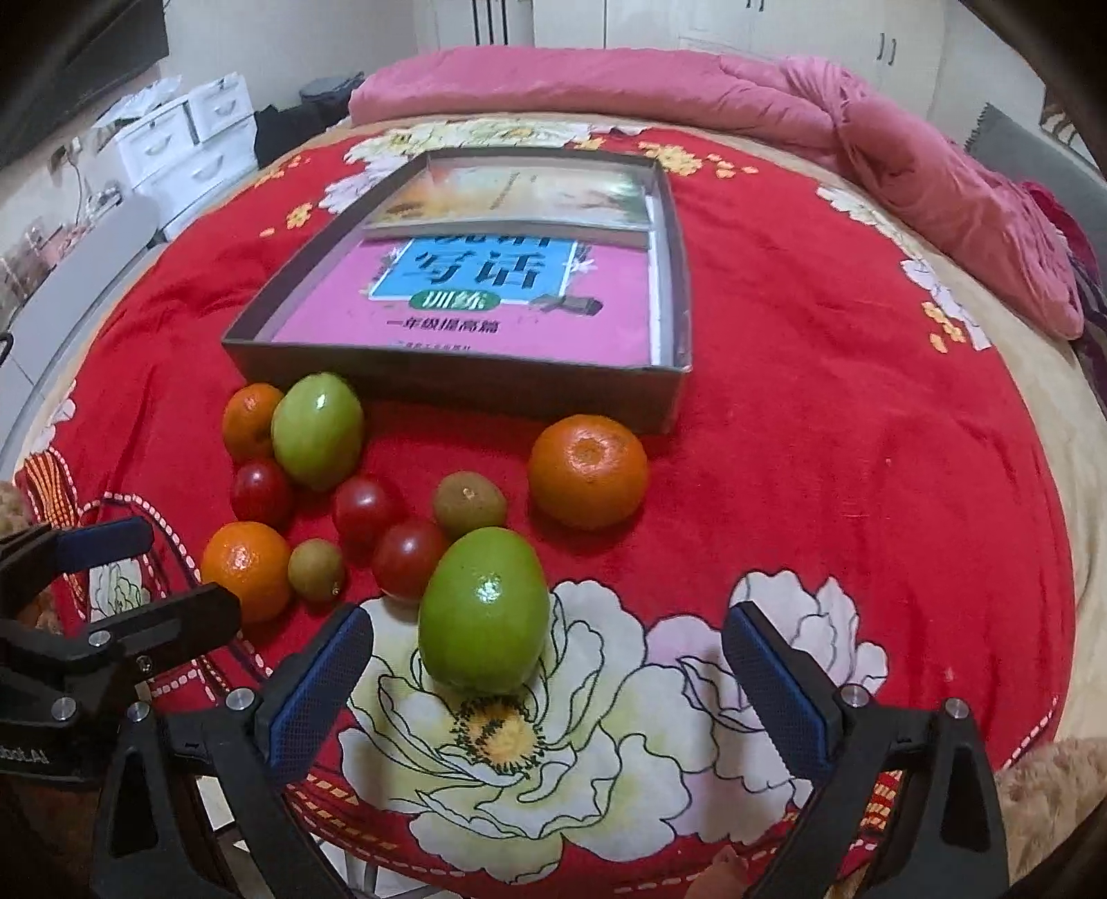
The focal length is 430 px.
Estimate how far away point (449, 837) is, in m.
0.104
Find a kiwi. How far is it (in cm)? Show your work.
Pixel: (467, 501)
Edges: (434, 511), (501, 492)
Apparent size = sqrt((501 - 434)^2 + (511 - 492)^2) = 70 px
Real size ≈ 2.4 cm
Distance from the camera = focal length * real size / apparent size = 430 * 2.4 / 70 = 14.7 cm
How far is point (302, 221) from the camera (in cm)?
24.9
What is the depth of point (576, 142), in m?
0.355
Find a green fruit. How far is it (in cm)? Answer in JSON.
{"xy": [486, 600], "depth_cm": 11.3}
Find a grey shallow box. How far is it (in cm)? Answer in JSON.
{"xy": [640, 397], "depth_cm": 15.5}
